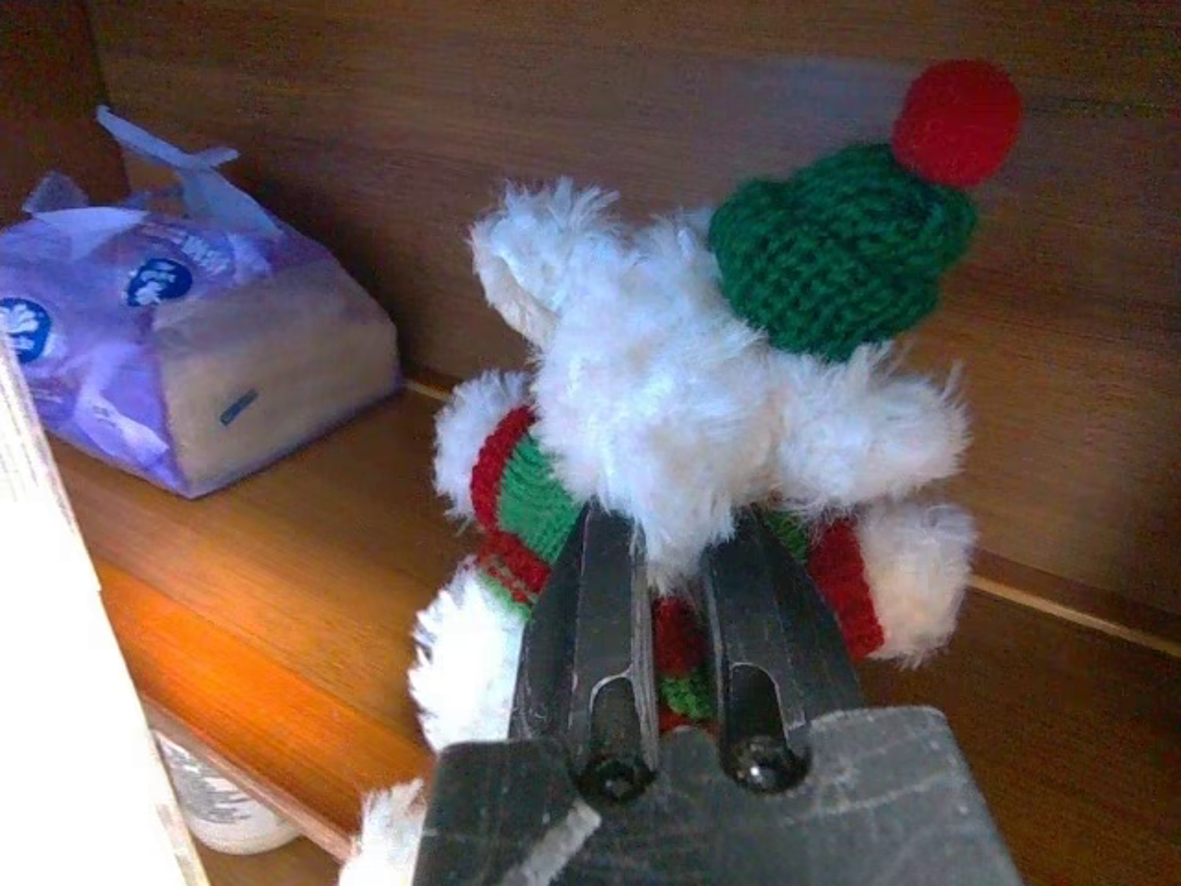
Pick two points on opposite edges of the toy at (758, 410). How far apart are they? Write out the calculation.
True size ≈ 9.2 cm
Opposite edges: (476, 379), (965, 433)
Size in the image = √((965 - 476)² + (433 - 379)²) = 492 px
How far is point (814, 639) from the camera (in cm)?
7.8
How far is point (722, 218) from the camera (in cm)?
10.1
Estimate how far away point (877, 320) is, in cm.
9.3
